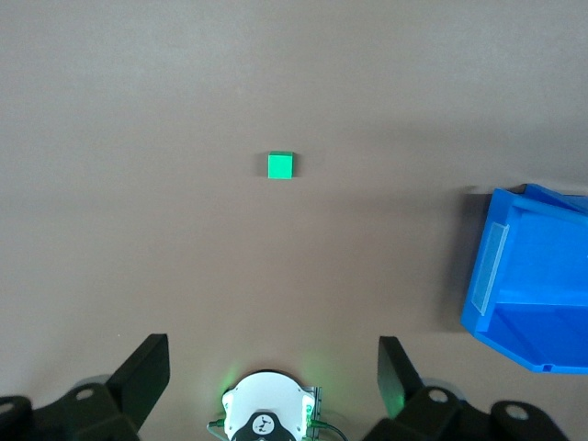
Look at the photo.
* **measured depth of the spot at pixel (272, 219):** 58 centimetres
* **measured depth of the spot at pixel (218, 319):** 65 centimetres
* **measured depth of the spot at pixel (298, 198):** 57 centimetres
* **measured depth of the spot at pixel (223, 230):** 59 centimetres
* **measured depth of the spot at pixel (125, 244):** 60 centimetres
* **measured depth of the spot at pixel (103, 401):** 10 centimetres
